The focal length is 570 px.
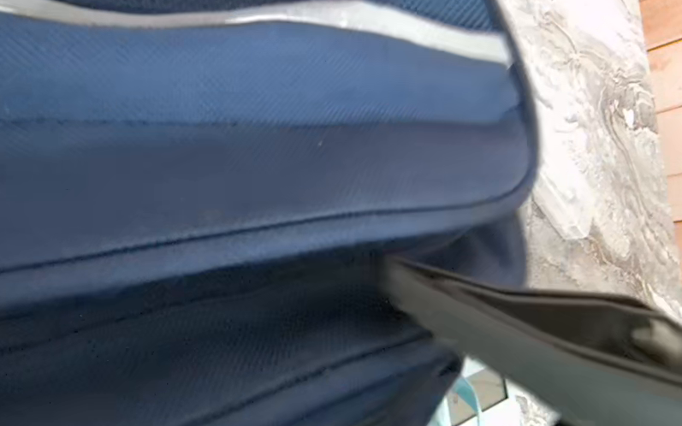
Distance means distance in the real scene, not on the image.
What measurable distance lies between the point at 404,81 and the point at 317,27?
0.100 feet

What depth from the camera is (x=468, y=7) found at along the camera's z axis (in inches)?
7.05

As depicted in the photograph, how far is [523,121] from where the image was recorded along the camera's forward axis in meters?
0.183

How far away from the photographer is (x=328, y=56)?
0.417 ft

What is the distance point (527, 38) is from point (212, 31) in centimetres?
40.9

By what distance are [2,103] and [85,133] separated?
0.043 feet

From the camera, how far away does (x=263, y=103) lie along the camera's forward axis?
11.7cm

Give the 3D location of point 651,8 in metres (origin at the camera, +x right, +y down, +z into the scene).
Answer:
(0.349, -0.217, 0.697)

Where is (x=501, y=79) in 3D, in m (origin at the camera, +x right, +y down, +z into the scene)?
(0.047, -0.037, 0.179)

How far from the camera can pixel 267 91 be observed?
11.8cm

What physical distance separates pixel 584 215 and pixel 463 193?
383 mm

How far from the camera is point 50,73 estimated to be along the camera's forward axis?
9.1 centimetres

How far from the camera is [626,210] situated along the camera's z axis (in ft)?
1.806

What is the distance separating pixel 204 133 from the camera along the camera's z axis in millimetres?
109

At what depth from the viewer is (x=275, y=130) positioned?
0.120 metres

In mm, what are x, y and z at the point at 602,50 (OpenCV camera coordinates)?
(238, -139, 559)
